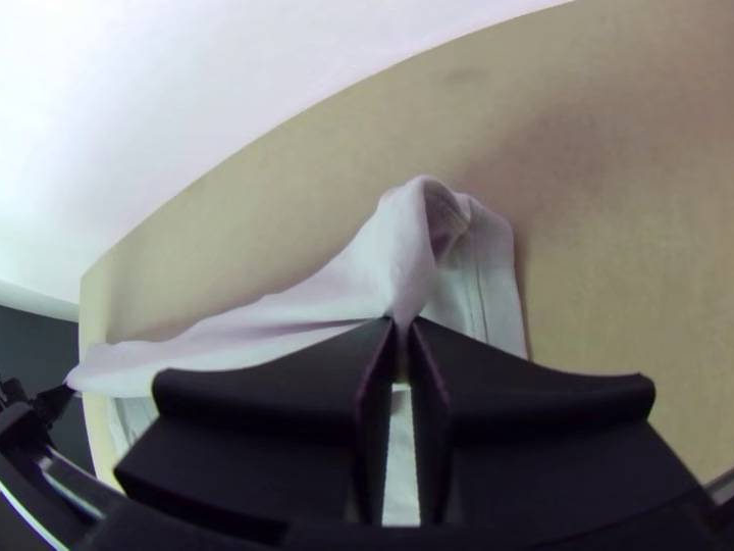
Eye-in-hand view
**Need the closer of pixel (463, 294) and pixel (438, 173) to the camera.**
Pixel (463, 294)

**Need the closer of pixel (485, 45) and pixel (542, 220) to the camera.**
Pixel (542, 220)

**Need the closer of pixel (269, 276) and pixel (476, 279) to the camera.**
Pixel (476, 279)

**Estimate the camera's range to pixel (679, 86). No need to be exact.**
~12cm

